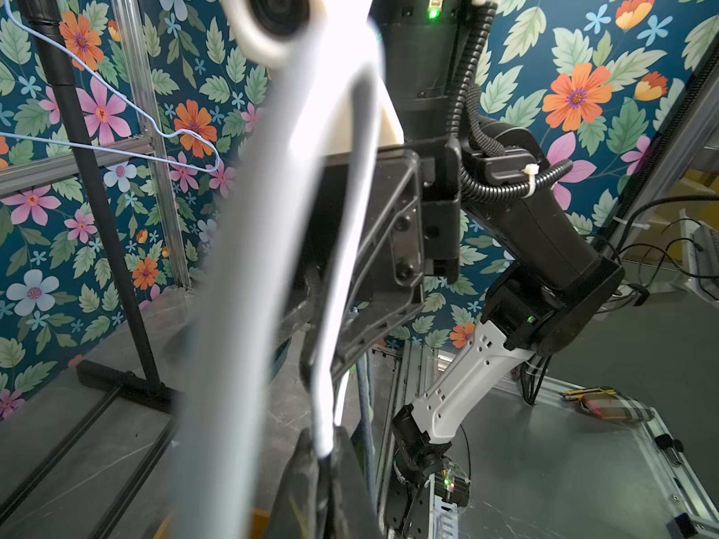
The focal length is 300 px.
Work out how far point (x=512, y=165) is from the camera's viewpoint. Tell me briefly.
23.2 cm from the camera.
Work out how far point (x=624, y=28) is from the camera's viewpoint. Tell me briefly.
47.2 cm from the camera.
Work out how far point (x=446, y=297) is from the camera's viewpoint. Tell me briefly.
76.4 cm from the camera.
Work out how far point (x=436, y=449) is from the camera's viewpoint. Tell me briefly.
49.0 cm from the camera.
Work out how far point (x=158, y=124) is from the camera's viewpoint. Tell me briefly.
69.9 cm from the camera.
Work out how far point (x=113, y=502) is from the camera's viewpoint. Tell me briefly.
44.0 cm from the camera.
I want to know how far point (x=401, y=362) is from the camera. Tell me briefly.
Maybe 79.7 cm.
